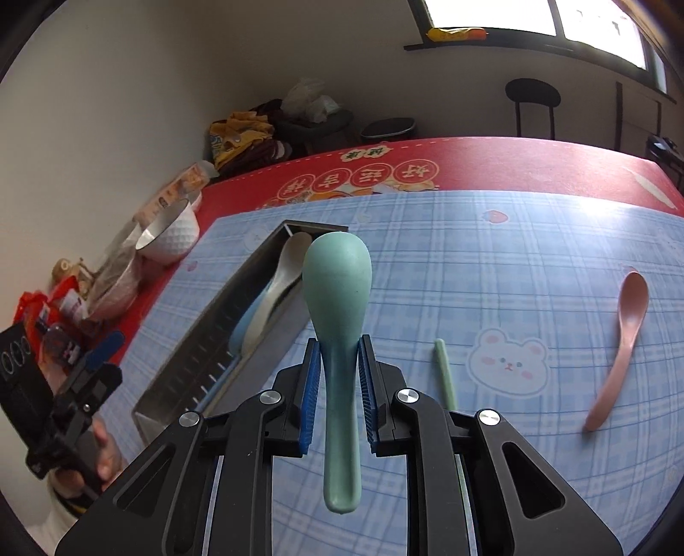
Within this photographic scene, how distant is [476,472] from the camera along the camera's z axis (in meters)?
0.053

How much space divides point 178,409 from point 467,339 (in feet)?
0.940

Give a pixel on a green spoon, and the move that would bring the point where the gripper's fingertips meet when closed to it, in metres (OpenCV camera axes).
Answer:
(338, 291), offset (0.000, -0.033, -0.008)

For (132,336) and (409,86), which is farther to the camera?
(409,86)

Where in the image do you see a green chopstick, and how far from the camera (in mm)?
[445, 372], 169 mm

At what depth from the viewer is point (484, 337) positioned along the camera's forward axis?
0.176m

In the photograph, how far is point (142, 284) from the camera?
454mm

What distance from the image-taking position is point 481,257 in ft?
0.733

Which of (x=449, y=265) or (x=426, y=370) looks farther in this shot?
(x=449, y=265)

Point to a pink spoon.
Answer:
(622, 342)

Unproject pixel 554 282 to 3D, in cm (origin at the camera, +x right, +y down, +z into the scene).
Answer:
(19.3, -0.2, 17.6)

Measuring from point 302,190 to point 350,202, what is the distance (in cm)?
12.3

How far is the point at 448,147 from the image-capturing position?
15.24 inches

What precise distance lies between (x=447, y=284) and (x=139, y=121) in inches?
40.11

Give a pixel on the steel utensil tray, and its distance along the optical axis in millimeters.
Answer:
[201,342], 243 millimeters

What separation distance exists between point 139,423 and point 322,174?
0.468 metres

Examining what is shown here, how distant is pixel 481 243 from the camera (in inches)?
9.23

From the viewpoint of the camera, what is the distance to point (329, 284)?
122 millimetres

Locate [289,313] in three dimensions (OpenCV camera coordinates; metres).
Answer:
(-0.039, 0.024, 0.215)

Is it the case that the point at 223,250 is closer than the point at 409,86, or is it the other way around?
the point at 223,250

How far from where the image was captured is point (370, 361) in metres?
0.102
